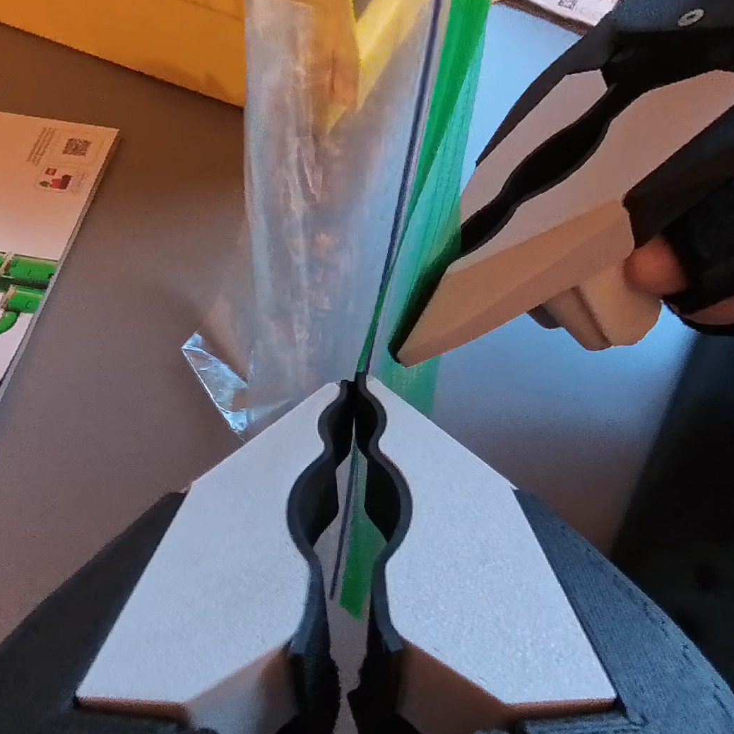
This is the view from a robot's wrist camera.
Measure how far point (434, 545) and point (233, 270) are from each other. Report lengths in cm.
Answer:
around 21.7 centimeters
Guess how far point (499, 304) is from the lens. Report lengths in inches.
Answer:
around 5.8 inches
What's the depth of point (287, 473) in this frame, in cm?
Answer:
around 9.8 centimeters
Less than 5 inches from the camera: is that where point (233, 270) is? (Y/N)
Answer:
N
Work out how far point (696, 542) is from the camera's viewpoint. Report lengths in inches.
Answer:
around 8.1 inches
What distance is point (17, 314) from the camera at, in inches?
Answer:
around 9.6 inches
